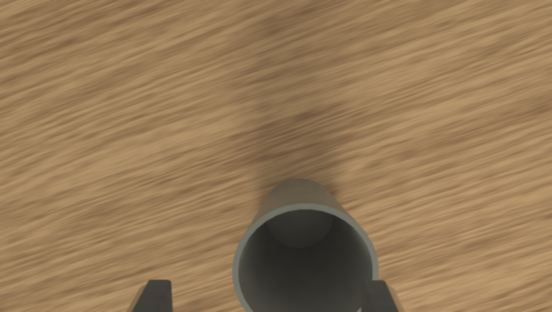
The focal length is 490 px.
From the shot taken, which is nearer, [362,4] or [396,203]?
[362,4]

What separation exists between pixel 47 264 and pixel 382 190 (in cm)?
23.6

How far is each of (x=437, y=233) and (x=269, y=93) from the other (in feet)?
0.48

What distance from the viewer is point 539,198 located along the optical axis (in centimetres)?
32.9

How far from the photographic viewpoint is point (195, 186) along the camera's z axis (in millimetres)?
330

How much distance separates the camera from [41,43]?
312 mm

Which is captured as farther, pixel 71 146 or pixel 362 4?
pixel 71 146

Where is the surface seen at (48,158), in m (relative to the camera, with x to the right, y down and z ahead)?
(-0.151, 0.002, 0.327)

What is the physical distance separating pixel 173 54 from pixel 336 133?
11.6 centimetres

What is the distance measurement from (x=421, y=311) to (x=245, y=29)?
0.747ft

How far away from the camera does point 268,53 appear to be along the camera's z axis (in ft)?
1.02

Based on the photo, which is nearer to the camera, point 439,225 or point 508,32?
point 508,32

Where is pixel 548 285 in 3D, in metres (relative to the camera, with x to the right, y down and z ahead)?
(0.189, 0.090, 0.341)

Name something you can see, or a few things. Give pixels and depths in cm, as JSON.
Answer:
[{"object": "cup", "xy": [303, 253], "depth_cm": 32.6}]

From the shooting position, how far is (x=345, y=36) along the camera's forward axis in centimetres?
30.9

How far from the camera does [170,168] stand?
32.8 centimetres

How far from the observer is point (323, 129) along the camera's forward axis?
321 millimetres

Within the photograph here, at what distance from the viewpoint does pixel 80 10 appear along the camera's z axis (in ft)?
1.01
